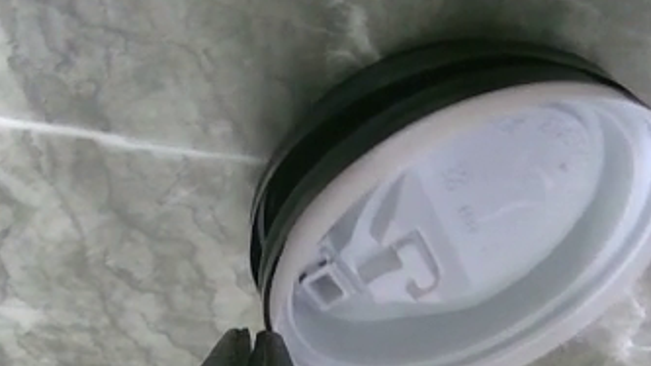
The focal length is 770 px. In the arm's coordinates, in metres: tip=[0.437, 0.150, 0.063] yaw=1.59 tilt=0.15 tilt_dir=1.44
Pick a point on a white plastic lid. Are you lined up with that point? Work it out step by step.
White plastic lid: pixel (491, 228)
Where the gripper would land: (228, 179)
Error right in the picture ~ 0.060 m
Error up in the picture ~ -0.010 m
Picture right, in the arm's axes = (cos(yaw), sin(yaw)) = (cos(1.59), sin(1.59)) = (-0.019, 1.000)
Picture up, in the arm's axes = (-sin(yaw), cos(yaw)) = (-1.000, -0.019)
Move = error right * picture right + error up * picture up = 0.060 * (-0.019, 1.000) + (-0.010) * (-1.000, -0.019) = (0.009, 0.060) m
Target = tip + move = (0.437, 0.150) + (0.009, 0.060) = (0.446, 0.210) m
Distance to move = sqrt(0.009**2 + 0.060**2) = 0.061 m
Lined up (within 0.02 m)? 0.061 >= 0.02, so no
